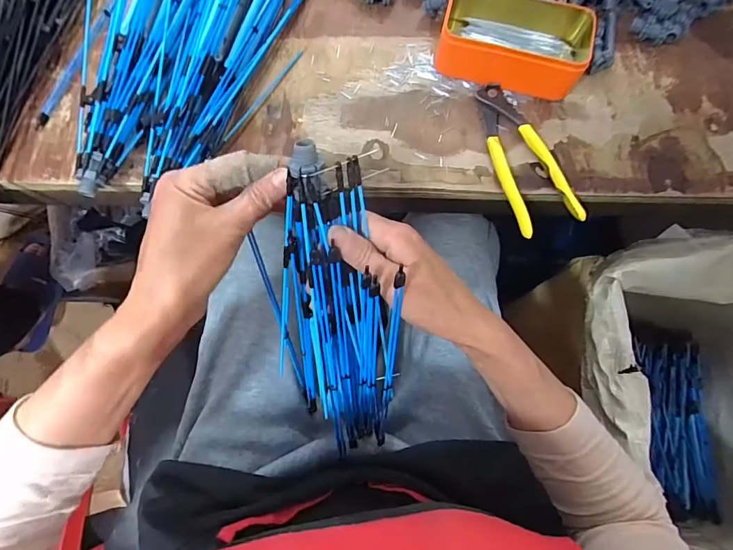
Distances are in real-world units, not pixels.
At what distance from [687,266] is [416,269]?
327mm

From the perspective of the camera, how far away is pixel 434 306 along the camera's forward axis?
28.9cm

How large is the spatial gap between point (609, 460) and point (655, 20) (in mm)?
434

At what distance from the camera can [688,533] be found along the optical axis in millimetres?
653

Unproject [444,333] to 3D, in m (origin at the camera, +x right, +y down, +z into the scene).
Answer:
(0.054, 0.041, 0.292)

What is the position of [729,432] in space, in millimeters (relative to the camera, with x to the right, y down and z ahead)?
(572, 248, 663)

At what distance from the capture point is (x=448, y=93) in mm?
435

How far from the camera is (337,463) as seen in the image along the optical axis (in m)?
0.44

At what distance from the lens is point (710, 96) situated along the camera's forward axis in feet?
1.41

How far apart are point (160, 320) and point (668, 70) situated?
539mm

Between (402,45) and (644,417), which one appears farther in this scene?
(402,45)

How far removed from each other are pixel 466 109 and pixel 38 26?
428mm

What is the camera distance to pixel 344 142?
0.42 metres

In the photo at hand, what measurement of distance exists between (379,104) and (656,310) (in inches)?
24.62

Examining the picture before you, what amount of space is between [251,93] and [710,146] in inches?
18.15

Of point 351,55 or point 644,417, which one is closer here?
point 644,417

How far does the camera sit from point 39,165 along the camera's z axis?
0.40m

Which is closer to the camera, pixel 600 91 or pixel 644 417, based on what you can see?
pixel 644 417

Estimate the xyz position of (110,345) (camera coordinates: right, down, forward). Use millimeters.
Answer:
(-147, 40, 242)

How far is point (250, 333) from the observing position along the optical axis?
17.39 inches

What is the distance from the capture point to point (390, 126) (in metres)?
0.42
